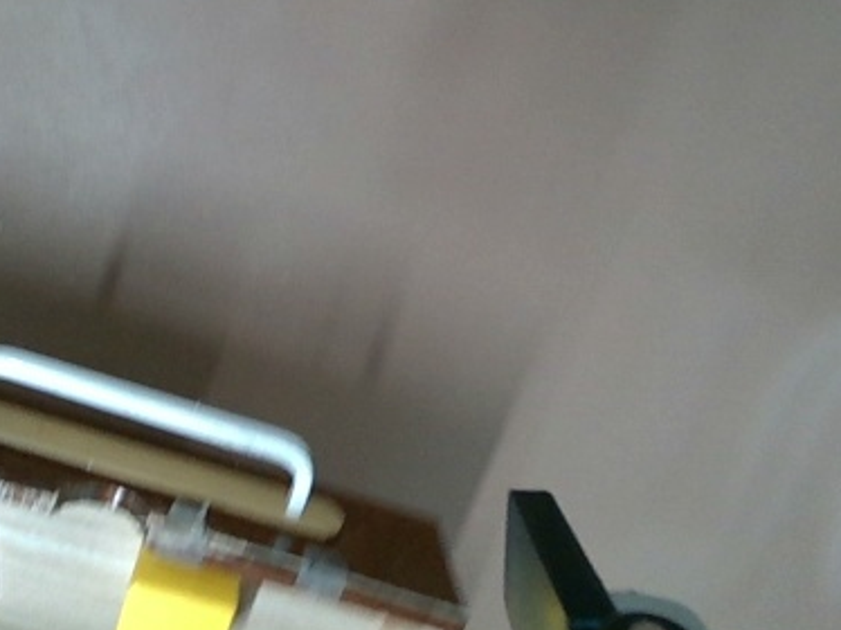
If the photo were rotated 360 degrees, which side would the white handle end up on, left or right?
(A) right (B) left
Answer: (B) left
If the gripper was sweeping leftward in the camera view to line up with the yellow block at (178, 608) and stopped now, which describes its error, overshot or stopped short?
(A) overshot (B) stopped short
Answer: (B) stopped short
